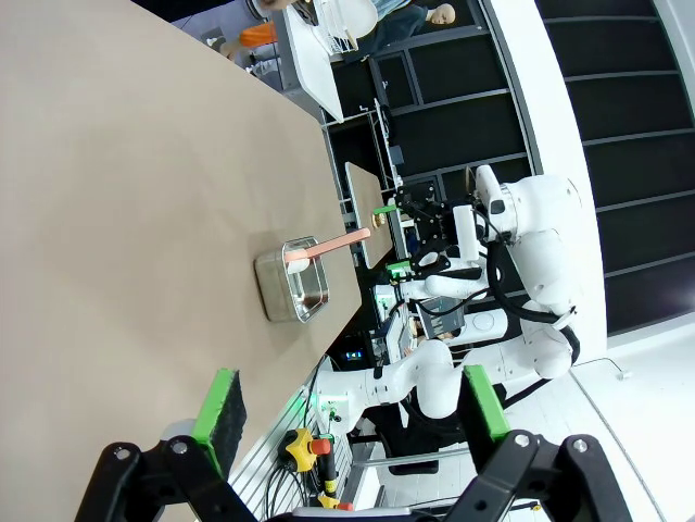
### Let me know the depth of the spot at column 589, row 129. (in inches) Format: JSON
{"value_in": 133.8}

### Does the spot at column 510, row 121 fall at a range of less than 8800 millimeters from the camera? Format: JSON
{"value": true}

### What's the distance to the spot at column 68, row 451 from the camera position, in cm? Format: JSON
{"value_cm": 21.8}

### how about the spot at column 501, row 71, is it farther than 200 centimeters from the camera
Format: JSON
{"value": true}

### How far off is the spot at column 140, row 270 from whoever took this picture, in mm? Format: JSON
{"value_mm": 349}

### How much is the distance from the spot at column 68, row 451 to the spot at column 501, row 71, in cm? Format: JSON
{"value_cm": 438.0}

